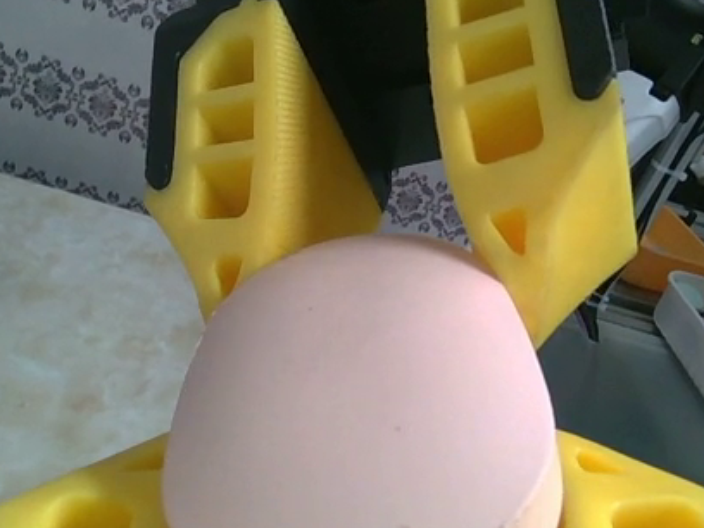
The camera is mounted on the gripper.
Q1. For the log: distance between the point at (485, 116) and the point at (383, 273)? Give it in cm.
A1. around 2.9 cm

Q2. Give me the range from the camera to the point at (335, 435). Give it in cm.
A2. around 6.6 cm

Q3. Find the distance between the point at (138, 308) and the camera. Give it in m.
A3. around 0.599 m

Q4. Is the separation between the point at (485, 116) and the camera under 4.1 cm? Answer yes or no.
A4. no

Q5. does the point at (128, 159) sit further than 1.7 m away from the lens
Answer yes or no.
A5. no

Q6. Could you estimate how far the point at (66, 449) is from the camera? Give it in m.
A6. around 0.459 m

